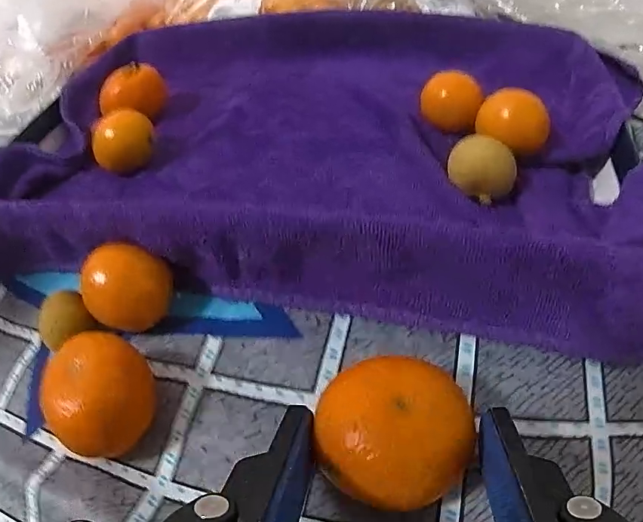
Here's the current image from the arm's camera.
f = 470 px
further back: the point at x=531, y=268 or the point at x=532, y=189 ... The point at x=532, y=189
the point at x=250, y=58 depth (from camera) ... 30.3 cm
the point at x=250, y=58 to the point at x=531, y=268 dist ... 25.5 cm
